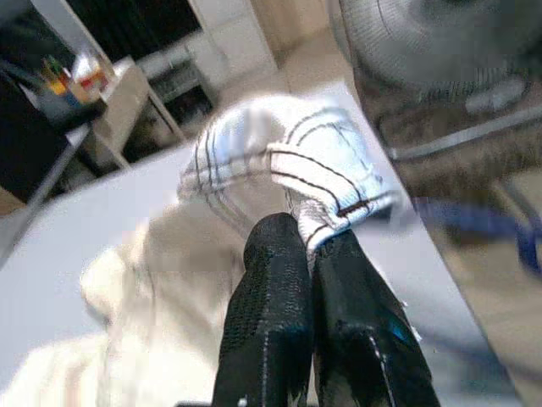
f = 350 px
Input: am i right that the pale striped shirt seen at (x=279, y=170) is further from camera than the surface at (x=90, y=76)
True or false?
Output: false
